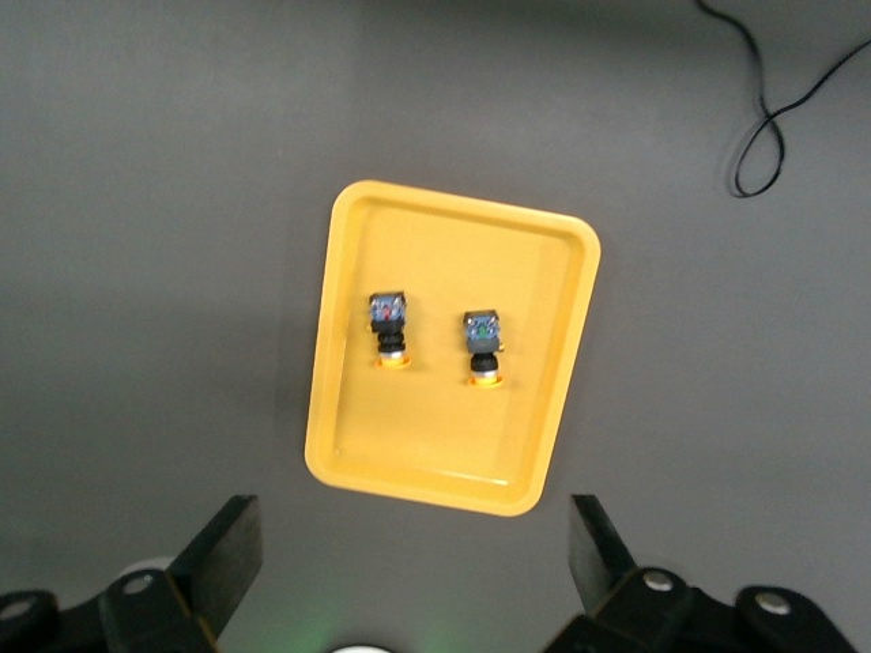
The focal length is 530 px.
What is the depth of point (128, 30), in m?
0.505
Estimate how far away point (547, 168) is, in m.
0.518
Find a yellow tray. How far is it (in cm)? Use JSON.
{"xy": [415, 434], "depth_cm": 59.7}
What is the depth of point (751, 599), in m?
0.097
